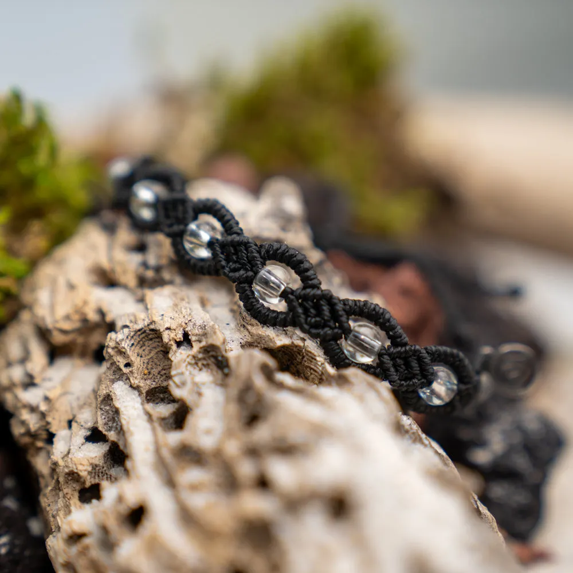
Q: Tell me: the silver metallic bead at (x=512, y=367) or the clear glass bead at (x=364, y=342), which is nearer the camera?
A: The clear glass bead.
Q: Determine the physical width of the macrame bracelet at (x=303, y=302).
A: 11 millimetres.
